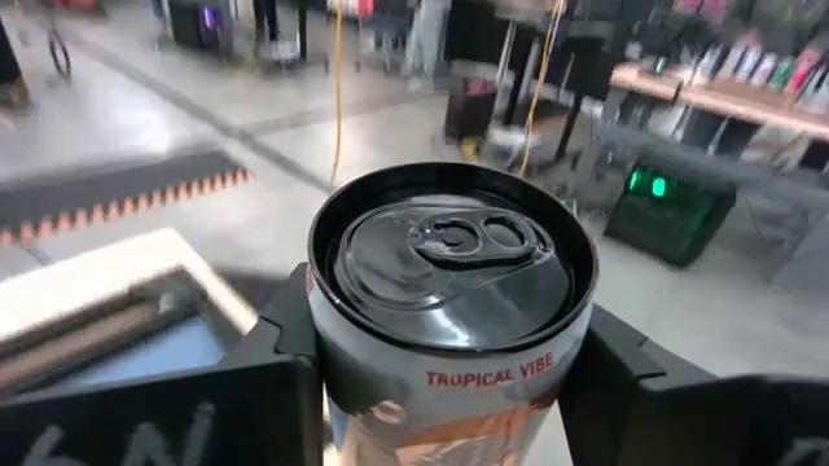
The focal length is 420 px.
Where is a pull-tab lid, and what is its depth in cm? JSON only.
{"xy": [450, 272], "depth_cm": 9.0}
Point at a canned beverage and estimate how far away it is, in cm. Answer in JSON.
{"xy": [753, 56], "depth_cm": 200.5}
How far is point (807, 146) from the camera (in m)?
2.077
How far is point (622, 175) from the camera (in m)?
2.526
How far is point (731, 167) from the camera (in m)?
2.074
